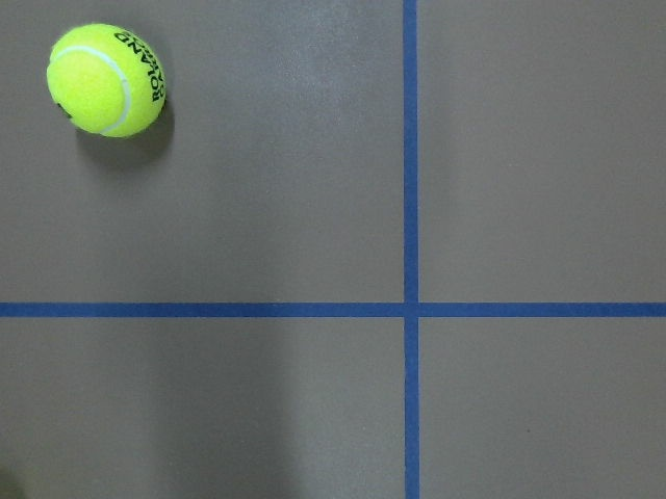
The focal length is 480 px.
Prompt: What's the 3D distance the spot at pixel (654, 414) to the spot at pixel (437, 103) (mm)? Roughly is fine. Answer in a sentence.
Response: From the spot at pixel (654, 414) to the spot at pixel (437, 103) it is 271 millimeters.

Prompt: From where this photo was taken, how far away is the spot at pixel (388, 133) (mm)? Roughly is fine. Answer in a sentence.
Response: From the lens, the spot at pixel (388, 133) is about 346 millimeters away.

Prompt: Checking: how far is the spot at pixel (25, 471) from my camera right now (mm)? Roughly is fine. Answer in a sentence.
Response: The spot at pixel (25, 471) appears at a camera distance of 328 millimeters.

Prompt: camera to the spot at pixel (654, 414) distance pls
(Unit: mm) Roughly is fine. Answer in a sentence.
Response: The range from the camera to the spot at pixel (654, 414) is 341 millimeters.

